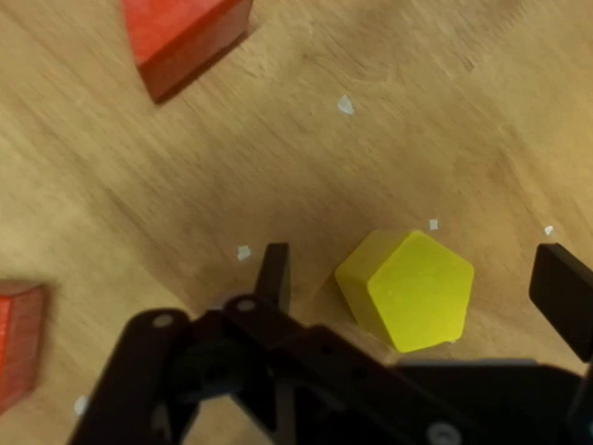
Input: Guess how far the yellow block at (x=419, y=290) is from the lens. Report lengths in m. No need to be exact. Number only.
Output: 0.16
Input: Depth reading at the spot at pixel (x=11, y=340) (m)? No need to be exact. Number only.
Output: 0.16
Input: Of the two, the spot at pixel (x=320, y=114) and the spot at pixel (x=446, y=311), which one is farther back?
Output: spot at pixel (x=320, y=114)
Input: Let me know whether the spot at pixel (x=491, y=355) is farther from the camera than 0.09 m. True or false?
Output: true
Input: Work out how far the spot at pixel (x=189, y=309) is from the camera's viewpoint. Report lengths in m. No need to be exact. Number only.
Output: 0.19
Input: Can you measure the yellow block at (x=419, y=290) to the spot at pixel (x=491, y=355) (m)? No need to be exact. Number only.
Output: 0.08
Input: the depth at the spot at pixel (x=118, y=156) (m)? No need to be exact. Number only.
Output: 0.19
